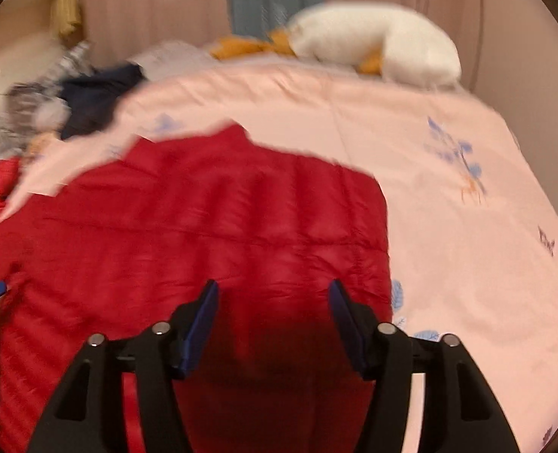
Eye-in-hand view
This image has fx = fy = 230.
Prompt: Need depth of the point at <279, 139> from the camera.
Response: ~0.312 meters.

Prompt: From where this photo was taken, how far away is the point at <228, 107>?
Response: ~0.404 meters.

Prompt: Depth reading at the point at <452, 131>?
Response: ~0.356 meters.

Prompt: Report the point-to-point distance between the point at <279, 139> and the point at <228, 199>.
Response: ~0.167 meters.

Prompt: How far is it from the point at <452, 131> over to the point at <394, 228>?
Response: ~0.355 meters.

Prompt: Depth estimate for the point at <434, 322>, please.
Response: ~0.140 meters.

